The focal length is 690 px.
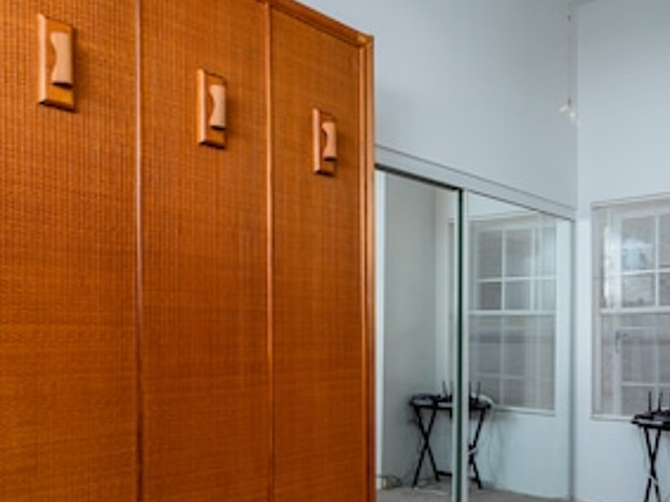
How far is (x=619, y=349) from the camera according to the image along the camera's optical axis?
461 cm

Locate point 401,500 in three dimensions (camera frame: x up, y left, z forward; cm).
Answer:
(-150, -40, 398)

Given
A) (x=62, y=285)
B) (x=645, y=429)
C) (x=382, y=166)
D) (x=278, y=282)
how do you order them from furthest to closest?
(x=645, y=429) → (x=382, y=166) → (x=278, y=282) → (x=62, y=285)

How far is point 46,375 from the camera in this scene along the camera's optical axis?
5.74ft

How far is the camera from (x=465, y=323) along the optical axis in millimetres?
3991

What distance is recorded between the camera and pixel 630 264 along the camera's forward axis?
4.66 metres

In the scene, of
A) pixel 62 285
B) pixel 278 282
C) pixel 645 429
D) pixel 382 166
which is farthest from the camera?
pixel 645 429

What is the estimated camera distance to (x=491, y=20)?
425 centimetres

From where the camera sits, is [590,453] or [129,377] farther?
[590,453]

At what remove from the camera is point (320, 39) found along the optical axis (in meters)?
2.54

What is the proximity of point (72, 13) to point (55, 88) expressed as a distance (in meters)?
0.21

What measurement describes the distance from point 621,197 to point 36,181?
155 inches

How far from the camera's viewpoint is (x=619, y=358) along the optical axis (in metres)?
4.61

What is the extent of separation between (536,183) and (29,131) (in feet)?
11.1

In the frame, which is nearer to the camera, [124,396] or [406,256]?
[124,396]

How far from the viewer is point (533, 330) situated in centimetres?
467

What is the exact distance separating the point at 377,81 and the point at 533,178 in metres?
1.48

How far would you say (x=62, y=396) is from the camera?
177 cm

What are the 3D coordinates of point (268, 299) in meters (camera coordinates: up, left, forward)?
(-0.16, 0.20, 2.24)

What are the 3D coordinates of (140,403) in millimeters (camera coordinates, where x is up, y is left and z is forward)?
(-419, 514, 1904)

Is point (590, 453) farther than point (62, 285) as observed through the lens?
Yes

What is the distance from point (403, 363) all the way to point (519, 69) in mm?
2009

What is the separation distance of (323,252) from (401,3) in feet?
5.92
